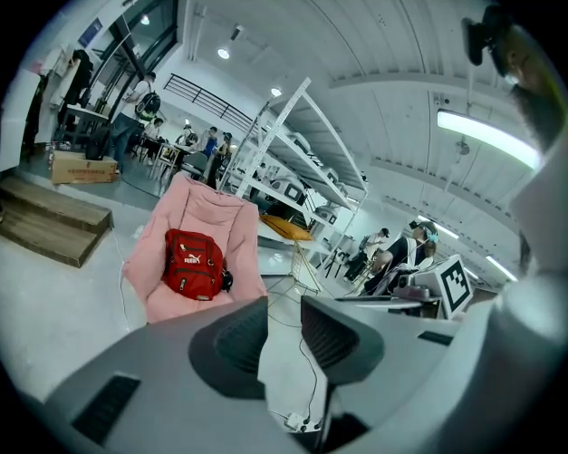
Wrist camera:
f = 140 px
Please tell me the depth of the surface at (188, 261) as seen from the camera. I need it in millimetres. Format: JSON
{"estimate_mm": 552}
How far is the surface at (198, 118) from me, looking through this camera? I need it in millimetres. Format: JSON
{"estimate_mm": 3452}
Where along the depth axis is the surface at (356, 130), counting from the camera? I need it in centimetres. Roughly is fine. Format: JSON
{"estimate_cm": 194}
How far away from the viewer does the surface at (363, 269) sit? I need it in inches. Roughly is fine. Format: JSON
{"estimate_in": 114}
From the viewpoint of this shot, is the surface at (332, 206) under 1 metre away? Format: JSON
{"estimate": false}
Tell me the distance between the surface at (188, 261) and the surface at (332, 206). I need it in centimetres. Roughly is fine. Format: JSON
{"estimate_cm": 209}
